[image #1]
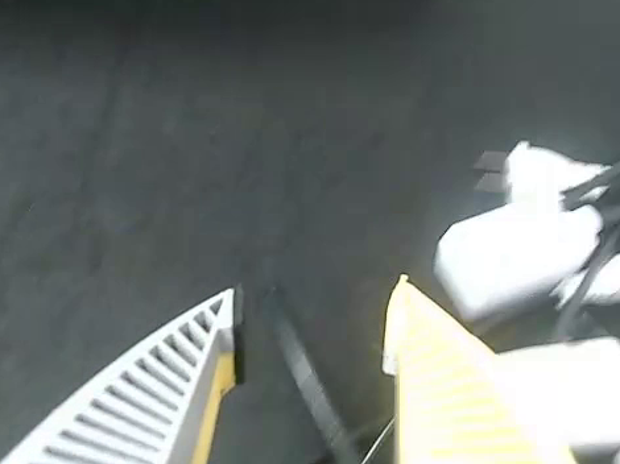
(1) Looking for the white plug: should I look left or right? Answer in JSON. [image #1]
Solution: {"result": "right"}
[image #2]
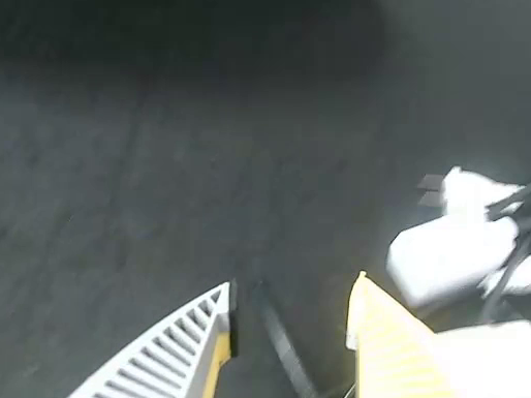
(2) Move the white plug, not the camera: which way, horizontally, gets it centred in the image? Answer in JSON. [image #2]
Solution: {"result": "left"}
